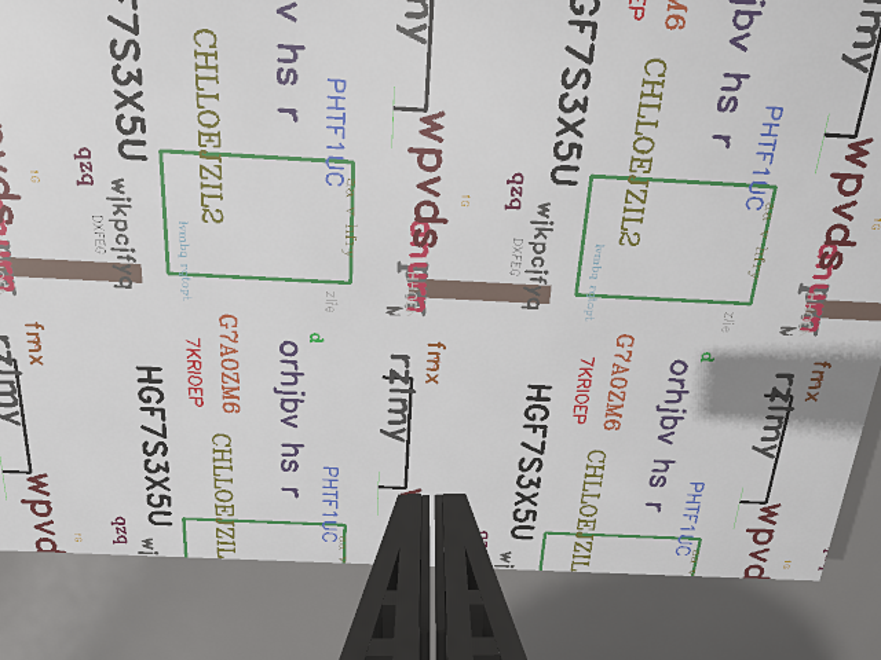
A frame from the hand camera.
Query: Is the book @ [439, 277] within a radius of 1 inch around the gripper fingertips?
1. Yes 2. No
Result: 2
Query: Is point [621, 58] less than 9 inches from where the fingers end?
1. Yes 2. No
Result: 1
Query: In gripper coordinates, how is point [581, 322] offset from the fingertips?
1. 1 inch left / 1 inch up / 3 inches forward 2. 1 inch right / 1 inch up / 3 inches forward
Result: 2
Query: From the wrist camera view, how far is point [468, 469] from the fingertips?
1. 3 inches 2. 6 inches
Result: 1
